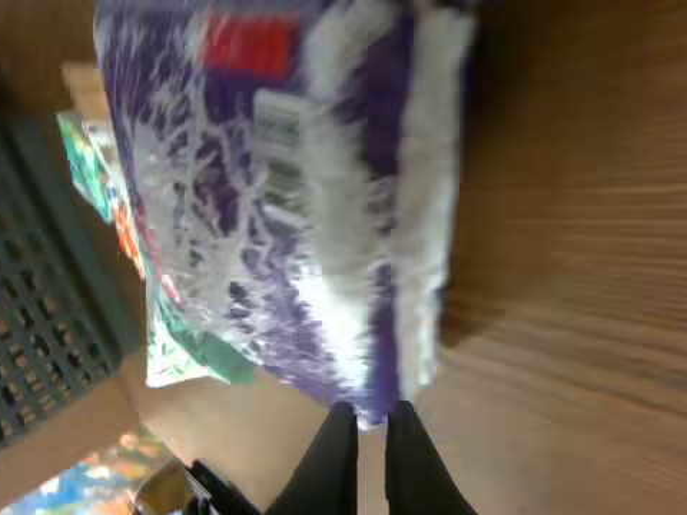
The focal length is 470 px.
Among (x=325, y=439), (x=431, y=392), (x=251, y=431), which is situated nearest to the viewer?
(x=325, y=439)

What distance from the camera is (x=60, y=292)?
55.2 centimetres

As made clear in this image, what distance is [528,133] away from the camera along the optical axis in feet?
0.407

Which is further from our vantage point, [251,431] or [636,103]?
[251,431]

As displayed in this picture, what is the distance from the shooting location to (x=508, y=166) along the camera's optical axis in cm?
13.2

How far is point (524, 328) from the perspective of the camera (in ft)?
0.499

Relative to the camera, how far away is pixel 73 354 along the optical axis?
0.559 meters

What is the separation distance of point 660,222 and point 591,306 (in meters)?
0.032

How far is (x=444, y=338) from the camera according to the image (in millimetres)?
183

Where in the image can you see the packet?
(284, 215)

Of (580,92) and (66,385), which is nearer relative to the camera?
(580,92)

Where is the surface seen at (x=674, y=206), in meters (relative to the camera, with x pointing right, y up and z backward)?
(0.078, 0.012, -0.105)

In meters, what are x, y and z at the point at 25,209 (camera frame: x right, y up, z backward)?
(-0.355, 0.054, -0.530)

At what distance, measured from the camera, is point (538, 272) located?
5.49 inches

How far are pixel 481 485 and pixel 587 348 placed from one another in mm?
101

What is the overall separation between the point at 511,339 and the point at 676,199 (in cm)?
7.1

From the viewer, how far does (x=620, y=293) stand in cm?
12.3

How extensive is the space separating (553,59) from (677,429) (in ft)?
0.354
